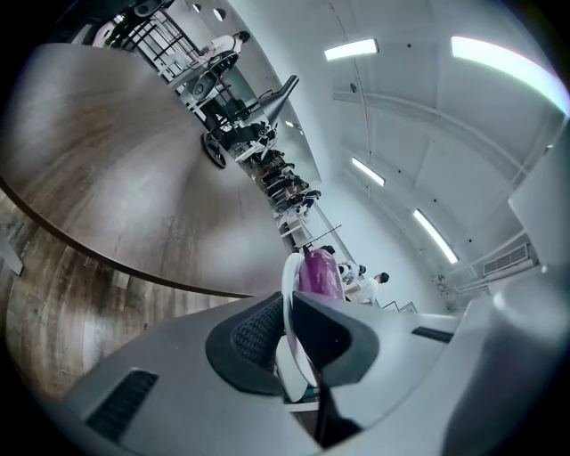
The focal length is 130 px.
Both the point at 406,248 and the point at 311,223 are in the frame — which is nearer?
the point at 406,248

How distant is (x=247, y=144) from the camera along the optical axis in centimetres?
407.5

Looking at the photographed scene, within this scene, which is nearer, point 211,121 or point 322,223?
point 211,121

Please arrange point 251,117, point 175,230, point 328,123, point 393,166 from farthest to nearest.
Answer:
1. point 251,117
2. point 328,123
3. point 393,166
4. point 175,230

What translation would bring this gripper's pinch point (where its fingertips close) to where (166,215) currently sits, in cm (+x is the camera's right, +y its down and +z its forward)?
(-22.8, -7.4, 8.7)

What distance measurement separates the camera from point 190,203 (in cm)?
27.3

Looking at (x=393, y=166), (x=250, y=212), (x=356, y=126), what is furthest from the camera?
(x=356, y=126)

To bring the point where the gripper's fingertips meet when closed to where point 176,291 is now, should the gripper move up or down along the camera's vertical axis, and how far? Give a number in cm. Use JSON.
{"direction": "down", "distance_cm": 37.8}

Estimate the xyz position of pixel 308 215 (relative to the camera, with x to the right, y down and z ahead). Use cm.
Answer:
(77.1, -43.3, 472.9)

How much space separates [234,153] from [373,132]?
3975mm

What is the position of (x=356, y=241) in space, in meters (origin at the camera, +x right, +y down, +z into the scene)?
(2.061, 0.431, 3.714)

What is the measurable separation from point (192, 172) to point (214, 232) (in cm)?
19.8

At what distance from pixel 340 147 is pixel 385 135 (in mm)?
1991

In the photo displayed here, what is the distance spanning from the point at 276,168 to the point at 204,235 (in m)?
5.79

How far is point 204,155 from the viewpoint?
44.4 cm

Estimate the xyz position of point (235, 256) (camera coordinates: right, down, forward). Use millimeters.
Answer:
(-134, 78, 336)

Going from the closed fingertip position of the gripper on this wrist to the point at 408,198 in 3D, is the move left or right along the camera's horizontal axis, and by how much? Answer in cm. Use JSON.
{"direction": "right", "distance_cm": 301.4}

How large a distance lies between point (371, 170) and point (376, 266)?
8.298 ft

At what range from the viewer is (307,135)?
146.29 inches

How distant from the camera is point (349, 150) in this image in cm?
390.9

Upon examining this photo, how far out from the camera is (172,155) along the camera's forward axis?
0.884ft

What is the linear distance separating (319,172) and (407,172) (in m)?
3.00

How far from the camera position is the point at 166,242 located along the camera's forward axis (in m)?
0.18

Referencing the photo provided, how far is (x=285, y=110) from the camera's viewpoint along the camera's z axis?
4330 millimetres

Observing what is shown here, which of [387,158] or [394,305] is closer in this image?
[394,305]

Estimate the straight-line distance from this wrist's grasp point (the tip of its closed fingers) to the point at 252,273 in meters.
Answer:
0.28

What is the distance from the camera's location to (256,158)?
4.93 m
